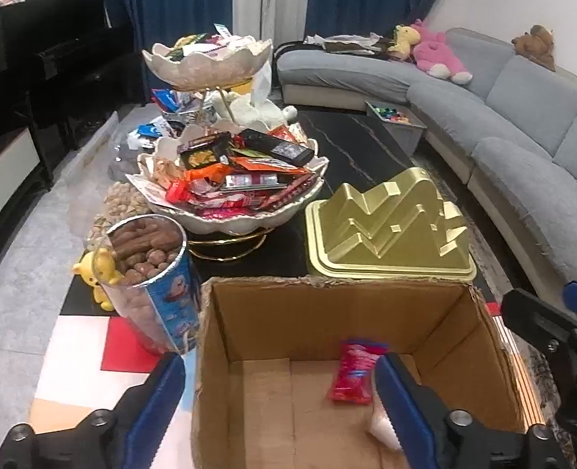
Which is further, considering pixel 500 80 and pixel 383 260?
pixel 500 80

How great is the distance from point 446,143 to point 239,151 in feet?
4.045

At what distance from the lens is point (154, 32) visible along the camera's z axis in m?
1.791

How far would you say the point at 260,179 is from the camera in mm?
388

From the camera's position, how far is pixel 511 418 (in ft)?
0.517

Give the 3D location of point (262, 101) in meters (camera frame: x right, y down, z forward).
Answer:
(-0.057, -0.302, 0.649)

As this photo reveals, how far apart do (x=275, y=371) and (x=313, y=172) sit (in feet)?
0.856

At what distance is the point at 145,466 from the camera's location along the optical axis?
62 mm

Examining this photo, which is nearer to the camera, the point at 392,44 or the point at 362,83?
the point at 362,83

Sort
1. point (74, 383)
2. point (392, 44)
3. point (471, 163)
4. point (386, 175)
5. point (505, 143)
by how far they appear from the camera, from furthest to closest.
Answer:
point (392, 44) > point (471, 163) > point (505, 143) > point (386, 175) > point (74, 383)

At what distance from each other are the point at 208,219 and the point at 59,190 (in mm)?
1426

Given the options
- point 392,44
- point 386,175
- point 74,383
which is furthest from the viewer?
point 392,44

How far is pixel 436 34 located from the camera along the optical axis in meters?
1.912

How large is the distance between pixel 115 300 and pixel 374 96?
175.6cm

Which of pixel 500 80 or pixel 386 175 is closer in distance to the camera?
pixel 386 175

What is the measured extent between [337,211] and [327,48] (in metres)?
1.760

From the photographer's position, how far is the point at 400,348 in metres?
0.319

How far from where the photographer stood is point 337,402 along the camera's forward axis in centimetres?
28.9

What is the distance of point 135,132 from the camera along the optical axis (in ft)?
1.937

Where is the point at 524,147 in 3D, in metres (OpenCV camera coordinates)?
(1.050, -0.434, 1.047)

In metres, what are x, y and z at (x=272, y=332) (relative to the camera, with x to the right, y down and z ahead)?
(-0.015, 0.092, 0.279)

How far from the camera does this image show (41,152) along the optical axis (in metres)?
1.154

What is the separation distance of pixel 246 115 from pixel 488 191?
3.151 feet
